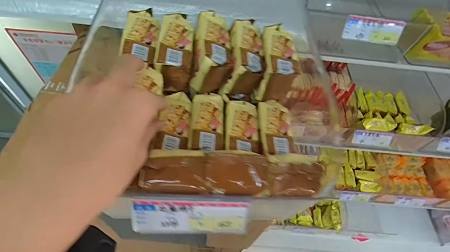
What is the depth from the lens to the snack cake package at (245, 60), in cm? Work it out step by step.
Edges: (252, 19), (239, 100)
Actual span across the view ≈ 11.3 cm
Span in the image = √((252 − 239)² + (100 − 19)²) = 82 px
Focal length ≈ 260 px
Distance from the camera = focal length × actual span ÷ span in the image = 260 × 11.3 ÷ 82 = 35.8 cm
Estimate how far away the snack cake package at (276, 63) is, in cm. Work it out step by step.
Edges: (278, 24), (270, 100)
Actual span across the view ≈ 10.5 cm
Span in the image = √((278 − 270)² + (100 − 24)²) = 76 px
Distance from the camera = focal length × actual span ÷ span in the image = 260 × 10.5 ÷ 76 = 35.9 cm
